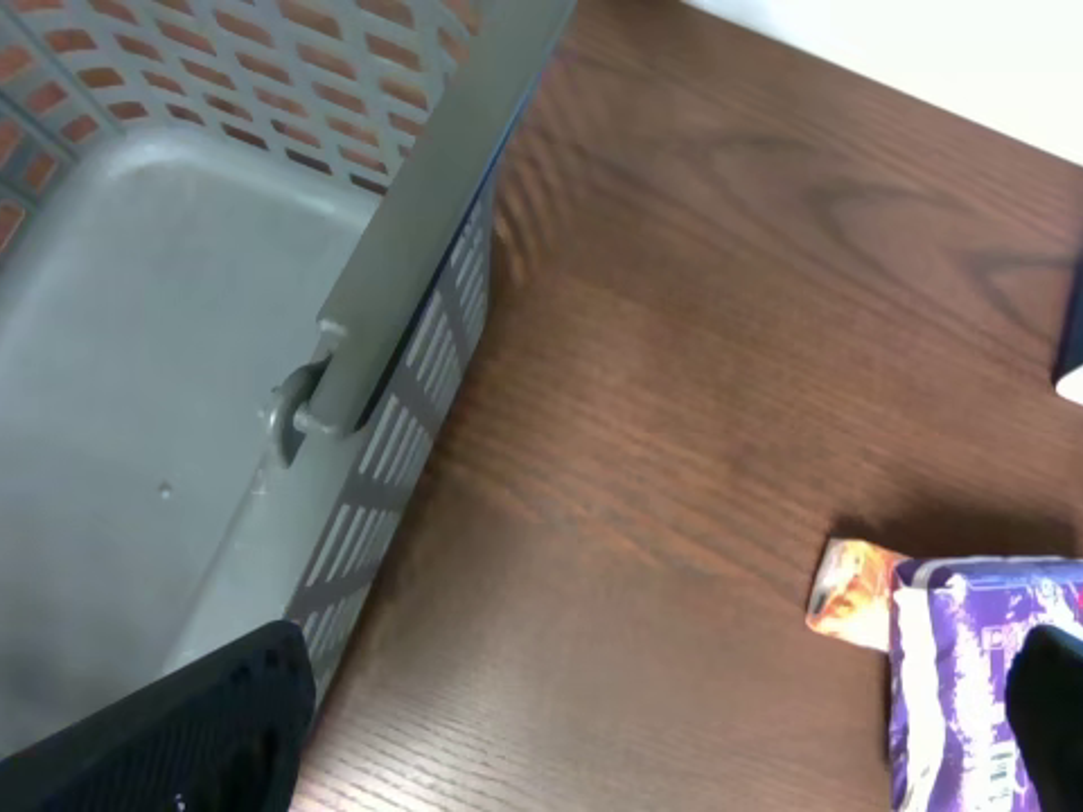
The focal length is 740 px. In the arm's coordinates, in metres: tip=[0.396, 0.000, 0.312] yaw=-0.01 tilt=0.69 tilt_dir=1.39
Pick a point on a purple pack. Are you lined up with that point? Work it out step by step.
Purple pack: at (973, 601)
Going straight down, the gripper lands at: (566, 595)
Error right in the picture: about 0.208 m
Error up in the picture: about 0.000 m
Picture right, in the arm's axes = (cos(yaw), sin(yaw)) = (cos(-0.01), sin(-0.01)) = (1.000, -0.010)
Picture up, in the arm's axes = (-sin(yaw), cos(yaw)) = (0.010, 1.000)
Move = error right * picture right + error up * picture up = 0.208 * (1.000, -0.010) + 0.000 * (0.010, 1.000) = (0.208, -0.002) m
New position = tip + move = (0.396, 0.000) + (0.208, -0.002) = (0.604, -0.002) m
Distance to move = sqrt(0.208^2 + (-0.002)^2) = 0.208 m
Lined up (within 0.02 m)? 0.208 >= 0.02, so no
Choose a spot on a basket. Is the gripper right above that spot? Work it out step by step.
Basket: at (210, 199)
Going straight down, the gripper lands at: (566, 595)
Error right in the picture: about -0.201 m
Error up in the picture: about 0.207 m
Picture right, in the arm's axes = (cos(yaw), sin(yaw)) = (cos(-0.01), sin(-0.01)) = (1.000, -0.010)
Picture up, in the arm's axes = (-sin(yaw), cos(yaw)) = (0.010, 1.000)
Move = error right * picture right + error up * picture up = -0.201 * (1.000, -0.010) + 0.207 * (0.010, 1.000) = (-0.199, 0.209) m
New position = tip + move = (0.396, 0.000) + (-0.199, 0.209) = (0.197, 0.209) m
Distance to move = sqrt((-0.199)^2 + 0.209^2) = 0.289 m
Lined up (within 0.02 m)? 0.289 >= 0.02, so no
